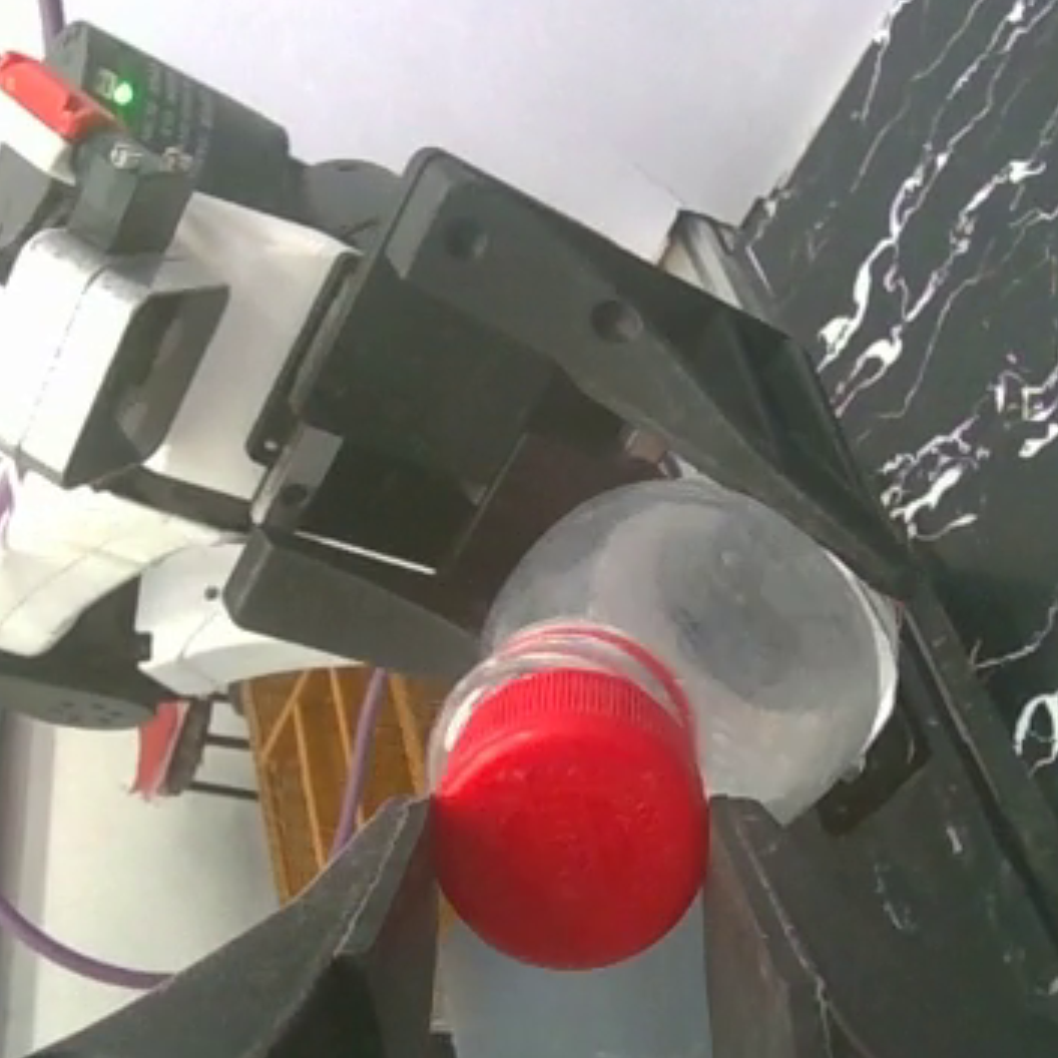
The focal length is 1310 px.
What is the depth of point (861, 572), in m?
0.26
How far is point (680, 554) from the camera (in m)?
0.23
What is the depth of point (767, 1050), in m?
0.09
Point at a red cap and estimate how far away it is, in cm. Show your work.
Location: (569, 798)
Endpoints: (571, 671), (571, 969)
Apparent size = 969 - 671 = 298 px
Actual size ≈ 3.4 cm
Distance from the camera = focal length * actual size / apparent size = 1310 * 3.4 / 298 = 14.9 cm
